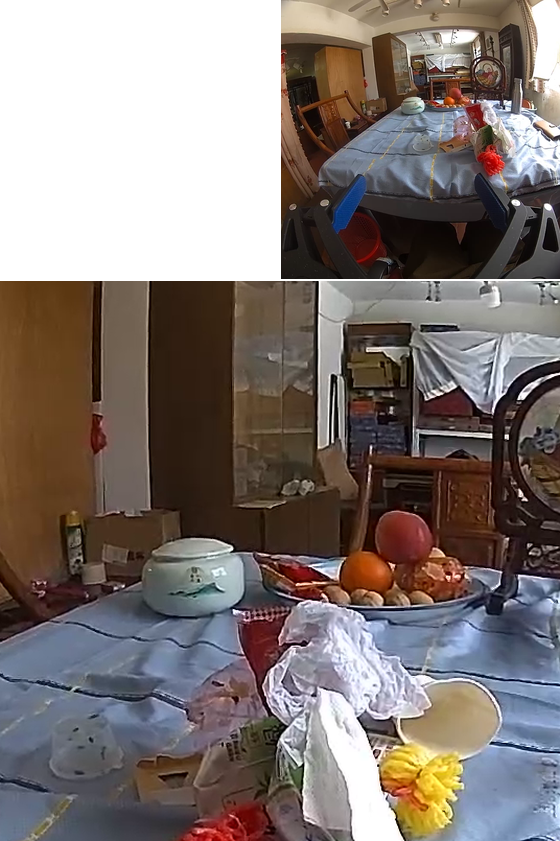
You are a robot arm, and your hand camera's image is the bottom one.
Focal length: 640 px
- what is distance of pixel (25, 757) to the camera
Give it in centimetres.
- 45 centimetres.
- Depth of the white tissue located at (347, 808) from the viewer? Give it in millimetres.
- I'd estimate 284 millimetres.
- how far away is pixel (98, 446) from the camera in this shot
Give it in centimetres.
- Around 295 centimetres.
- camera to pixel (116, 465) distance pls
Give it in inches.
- 117 inches from the camera.
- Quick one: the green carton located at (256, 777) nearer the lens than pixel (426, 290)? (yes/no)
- yes
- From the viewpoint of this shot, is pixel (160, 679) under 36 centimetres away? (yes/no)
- no
